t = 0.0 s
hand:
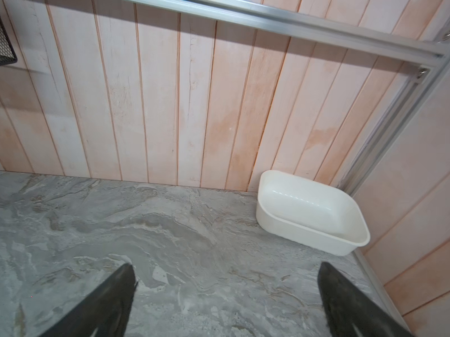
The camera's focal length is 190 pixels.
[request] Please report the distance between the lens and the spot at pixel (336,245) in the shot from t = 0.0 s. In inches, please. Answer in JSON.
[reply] {"answer_in": 16.0}
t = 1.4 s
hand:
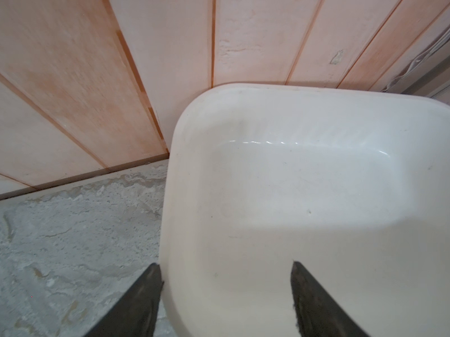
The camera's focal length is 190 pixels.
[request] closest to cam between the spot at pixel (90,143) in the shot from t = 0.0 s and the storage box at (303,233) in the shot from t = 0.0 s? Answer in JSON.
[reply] {"answer": "storage box at (303,233) in the shot from t = 0.0 s"}
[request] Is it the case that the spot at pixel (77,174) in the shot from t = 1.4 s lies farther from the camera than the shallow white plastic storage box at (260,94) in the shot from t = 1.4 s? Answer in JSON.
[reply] {"answer": true}
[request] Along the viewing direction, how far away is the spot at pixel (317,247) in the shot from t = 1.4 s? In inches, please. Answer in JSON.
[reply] {"answer_in": 6.4}
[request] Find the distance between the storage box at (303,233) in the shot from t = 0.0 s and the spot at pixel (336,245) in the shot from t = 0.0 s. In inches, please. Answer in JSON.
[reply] {"answer_in": 2.8}
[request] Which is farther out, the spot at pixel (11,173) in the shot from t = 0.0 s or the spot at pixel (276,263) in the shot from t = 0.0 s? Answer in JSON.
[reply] {"answer": "spot at pixel (11,173) in the shot from t = 0.0 s"}
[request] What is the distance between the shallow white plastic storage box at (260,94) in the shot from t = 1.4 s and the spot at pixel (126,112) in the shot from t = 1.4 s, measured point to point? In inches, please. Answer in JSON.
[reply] {"answer_in": 4.1}
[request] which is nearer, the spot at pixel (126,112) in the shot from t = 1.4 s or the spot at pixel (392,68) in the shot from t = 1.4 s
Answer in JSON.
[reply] {"answer": "spot at pixel (126,112) in the shot from t = 1.4 s"}
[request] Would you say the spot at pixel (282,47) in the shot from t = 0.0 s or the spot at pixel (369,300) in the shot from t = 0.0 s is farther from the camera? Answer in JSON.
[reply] {"answer": "spot at pixel (282,47) in the shot from t = 0.0 s"}
